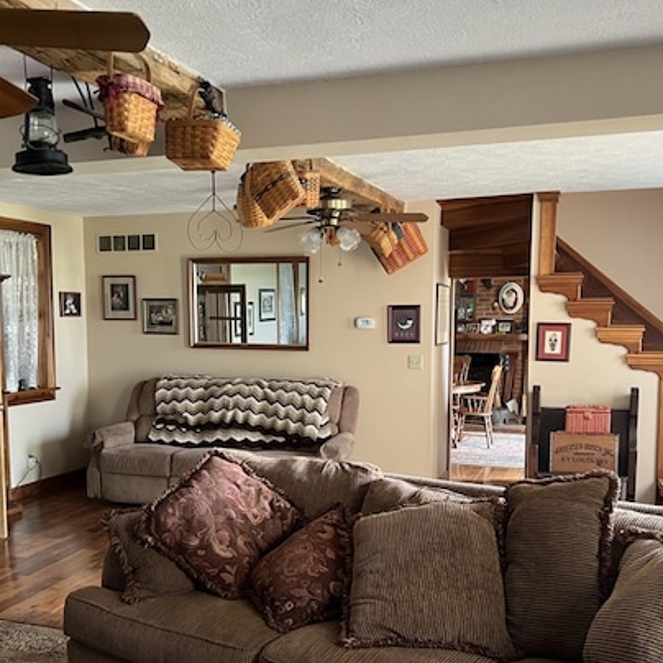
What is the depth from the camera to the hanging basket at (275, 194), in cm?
337.5
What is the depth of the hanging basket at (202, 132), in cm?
251.0
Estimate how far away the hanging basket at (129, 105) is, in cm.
224.6
